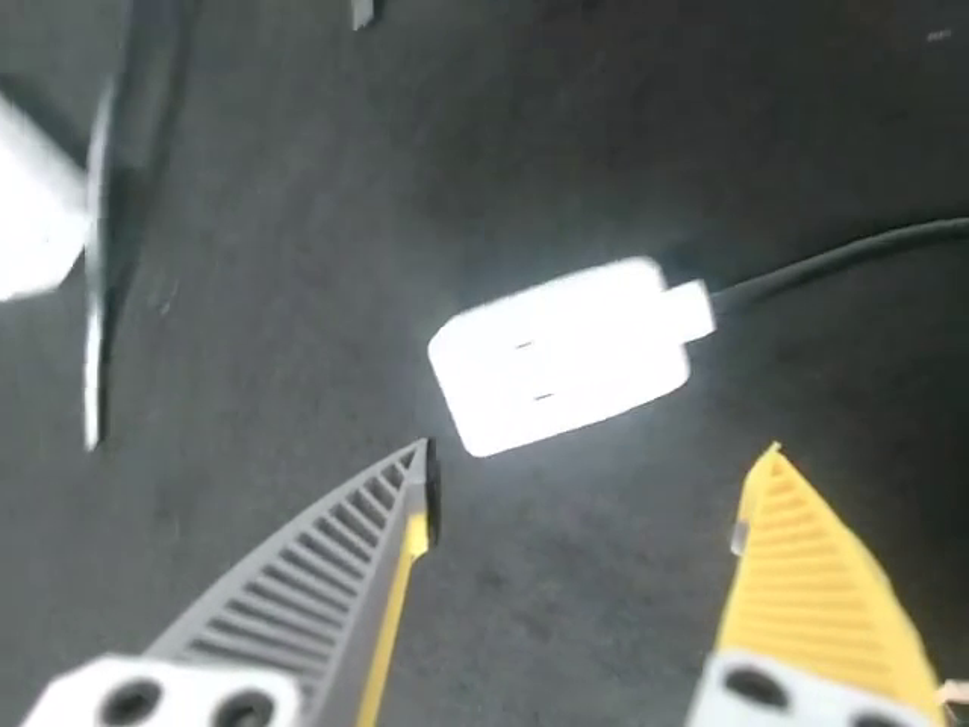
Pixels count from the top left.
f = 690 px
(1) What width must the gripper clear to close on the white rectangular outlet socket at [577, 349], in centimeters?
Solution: 3.2 cm
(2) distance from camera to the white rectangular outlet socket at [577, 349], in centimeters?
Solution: 14.4 cm
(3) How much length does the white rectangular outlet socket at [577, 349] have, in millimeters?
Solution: 59 mm
